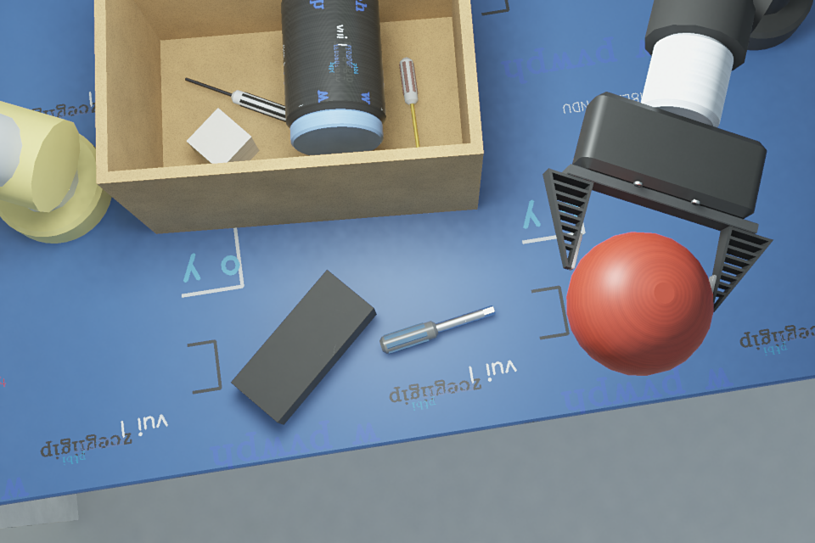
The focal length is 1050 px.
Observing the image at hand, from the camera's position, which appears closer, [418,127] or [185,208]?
[185,208]

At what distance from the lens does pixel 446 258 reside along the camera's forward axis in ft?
3.166

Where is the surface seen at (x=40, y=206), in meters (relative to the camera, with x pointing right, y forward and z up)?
(-0.302, 0.866, 0.053)

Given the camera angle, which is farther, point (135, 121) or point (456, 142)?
point (456, 142)

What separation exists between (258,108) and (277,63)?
0.053 metres

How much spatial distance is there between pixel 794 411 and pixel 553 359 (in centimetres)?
101.1

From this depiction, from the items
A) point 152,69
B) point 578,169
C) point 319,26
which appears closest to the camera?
point 578,169

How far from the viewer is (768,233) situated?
3.143 feet

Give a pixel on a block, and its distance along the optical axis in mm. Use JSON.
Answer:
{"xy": [222, 141], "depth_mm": 948}

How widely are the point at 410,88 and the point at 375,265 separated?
169 millimetres

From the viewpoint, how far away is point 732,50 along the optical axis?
0.597 metres

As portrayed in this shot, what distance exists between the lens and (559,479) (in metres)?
1.784

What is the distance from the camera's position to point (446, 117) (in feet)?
3.242

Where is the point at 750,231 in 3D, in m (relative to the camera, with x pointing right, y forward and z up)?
(0.191, 0.585, 0.022)

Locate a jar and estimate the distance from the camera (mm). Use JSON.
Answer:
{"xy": [333, 75], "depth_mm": 845}

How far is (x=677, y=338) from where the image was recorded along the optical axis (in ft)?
1.764

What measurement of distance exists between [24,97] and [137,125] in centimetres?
17.4

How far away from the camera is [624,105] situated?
581mm

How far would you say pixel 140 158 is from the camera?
912mm
